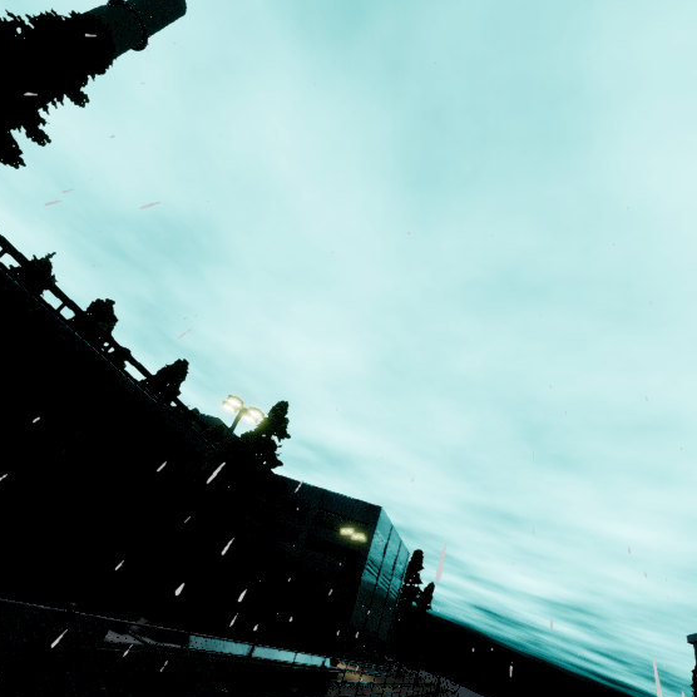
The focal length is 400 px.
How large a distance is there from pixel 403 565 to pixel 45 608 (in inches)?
2768

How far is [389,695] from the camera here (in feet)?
99.4

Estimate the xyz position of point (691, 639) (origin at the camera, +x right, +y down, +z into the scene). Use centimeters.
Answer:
(3997, 3414, 4836)

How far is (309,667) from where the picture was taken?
14515 mm

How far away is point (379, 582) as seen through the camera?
53.3 metres

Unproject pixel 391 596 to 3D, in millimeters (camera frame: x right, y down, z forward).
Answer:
(6491, 37270, 61549)

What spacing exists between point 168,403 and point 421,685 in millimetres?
49169

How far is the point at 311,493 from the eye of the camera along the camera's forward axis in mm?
53710

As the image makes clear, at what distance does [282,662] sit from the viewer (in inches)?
500

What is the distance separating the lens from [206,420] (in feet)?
148

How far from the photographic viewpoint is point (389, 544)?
5557 centimetres

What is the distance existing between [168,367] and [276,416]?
10.9m

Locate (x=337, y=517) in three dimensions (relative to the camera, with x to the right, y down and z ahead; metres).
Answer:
(-1.31, 21.32, 51.09)

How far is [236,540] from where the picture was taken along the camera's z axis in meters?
10.3

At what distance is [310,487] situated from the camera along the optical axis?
54.3m

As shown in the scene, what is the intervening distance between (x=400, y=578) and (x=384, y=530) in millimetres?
18344
